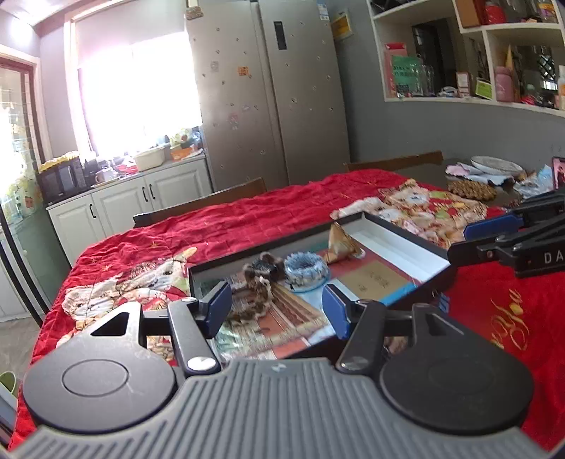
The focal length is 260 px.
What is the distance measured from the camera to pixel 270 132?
1.508m

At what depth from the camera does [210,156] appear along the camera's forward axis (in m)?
1.444

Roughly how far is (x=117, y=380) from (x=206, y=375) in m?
0.023

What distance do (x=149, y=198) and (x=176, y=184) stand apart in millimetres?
226

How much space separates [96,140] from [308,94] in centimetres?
185.5

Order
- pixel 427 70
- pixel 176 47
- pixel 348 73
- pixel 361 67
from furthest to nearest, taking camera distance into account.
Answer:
1. pixel 176 47
2. pixel 348 73
3. pixel 361 67
4. pixel 427 70

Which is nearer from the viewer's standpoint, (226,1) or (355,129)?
(226,1)

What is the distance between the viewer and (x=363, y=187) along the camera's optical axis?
681mm

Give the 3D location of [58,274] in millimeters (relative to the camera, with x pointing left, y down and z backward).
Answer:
(1861, 418, -1588)

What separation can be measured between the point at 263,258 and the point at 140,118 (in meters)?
2.184

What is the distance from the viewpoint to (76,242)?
1.624 metres

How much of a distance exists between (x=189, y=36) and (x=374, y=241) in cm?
147.6

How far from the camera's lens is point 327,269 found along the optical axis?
37.1 centimetres

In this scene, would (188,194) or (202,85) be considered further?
(188,194)

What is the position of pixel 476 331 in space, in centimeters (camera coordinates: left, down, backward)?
(-22.1, 12.0, -21.7)

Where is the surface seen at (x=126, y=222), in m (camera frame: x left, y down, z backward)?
(1.140, -0.013, -1.724)

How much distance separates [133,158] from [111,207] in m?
0.397

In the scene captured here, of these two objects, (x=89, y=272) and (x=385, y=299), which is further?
(x=89, y=272)

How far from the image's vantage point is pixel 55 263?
5.215 ft

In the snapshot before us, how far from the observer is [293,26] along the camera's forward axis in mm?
1300

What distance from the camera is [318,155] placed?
5.387ft

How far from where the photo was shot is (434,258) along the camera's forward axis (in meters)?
0.324

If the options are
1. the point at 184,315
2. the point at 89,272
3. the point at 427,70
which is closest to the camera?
the point at 184,315
